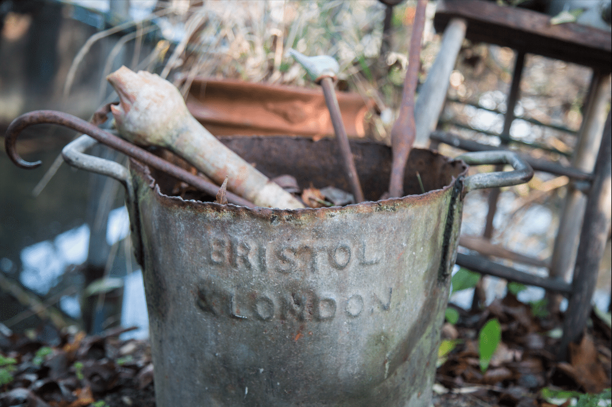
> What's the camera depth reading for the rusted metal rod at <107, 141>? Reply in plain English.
Along the camera's viewing axis, the rusted metal rod at <107, 141> is 67.1 centimetres out.
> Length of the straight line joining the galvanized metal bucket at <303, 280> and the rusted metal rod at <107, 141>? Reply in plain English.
From the galvanized metal bucket at <303, 280> to the rusted metal rod at <107, 141> it is 25.9 centimetres.
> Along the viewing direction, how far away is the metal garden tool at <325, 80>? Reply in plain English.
By my estimate, the metal garden tool at <325, 80> is 77.1 centimetres from the camera.
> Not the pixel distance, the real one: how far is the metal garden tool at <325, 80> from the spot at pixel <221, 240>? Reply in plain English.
The estimated distance from the spot at pixel <221, 240> to the metal garden tool at <325, 80> is 26.9 centimetres.
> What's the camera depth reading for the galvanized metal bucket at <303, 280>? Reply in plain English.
The estimated depth of the galvanized metal bucket at <303, 280> from the camera is 60.8 centimetres.
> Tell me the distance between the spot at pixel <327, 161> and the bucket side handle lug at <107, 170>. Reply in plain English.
The distance of the spot at pixel <327, 161> from the bucket side handle lug at <107, 170> is about 33.8 centimetres.
